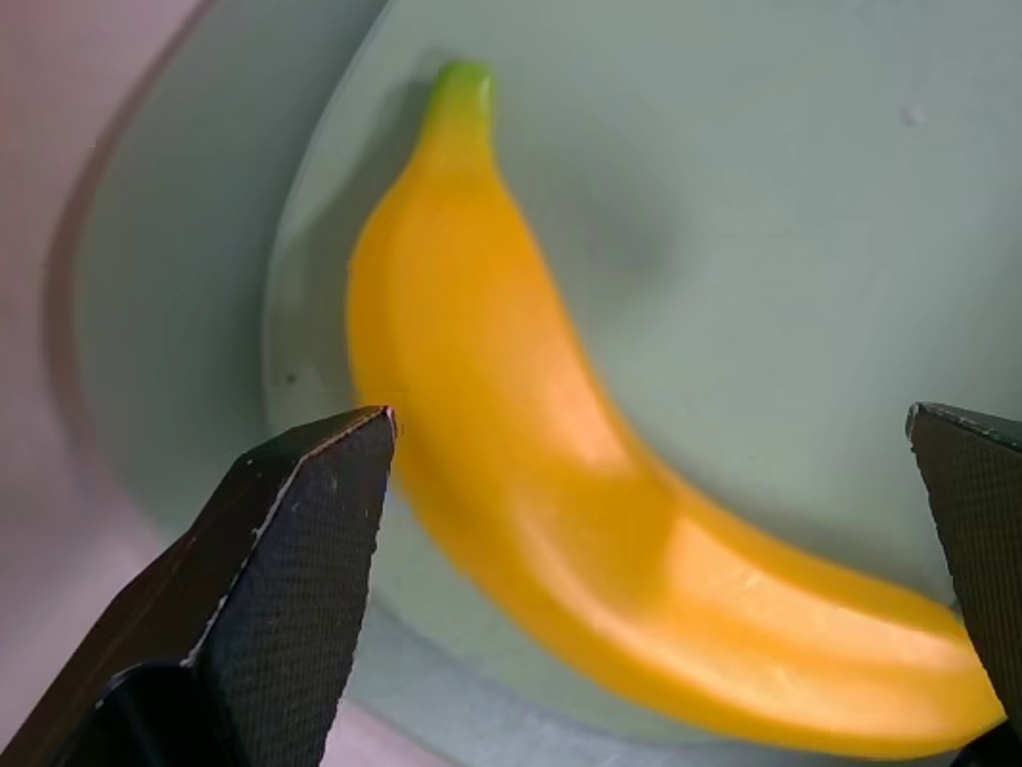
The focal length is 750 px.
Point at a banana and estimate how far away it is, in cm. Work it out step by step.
Position in the image: (707, 620)
Edge pixels: (377, 207), (844, 754)
Apparent size = sqrt((844 - 377)**2 + (754 - 207)**2) = 719 px
True size ~ 13.2 cm
Depth = focal length * true size / apparent size = 750 * 13.2 / 719 = 13.8 cm
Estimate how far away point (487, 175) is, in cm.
13.0
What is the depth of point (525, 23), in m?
0.139
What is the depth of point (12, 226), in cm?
12.1
